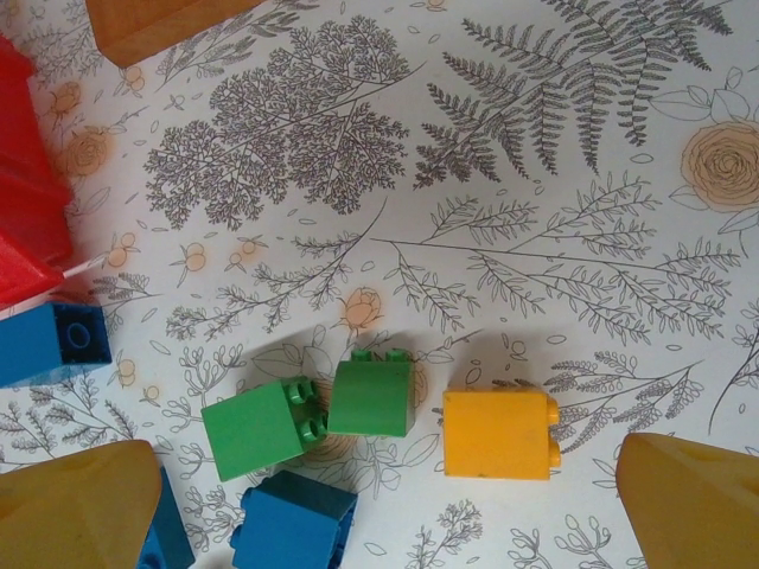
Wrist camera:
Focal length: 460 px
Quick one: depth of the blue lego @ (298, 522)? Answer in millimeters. 181 millimeters or so.
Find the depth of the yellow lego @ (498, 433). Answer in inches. Close to 6.8 inches.
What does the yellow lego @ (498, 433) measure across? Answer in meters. The yellow lego @ (498, 433): about 0.039 meters.
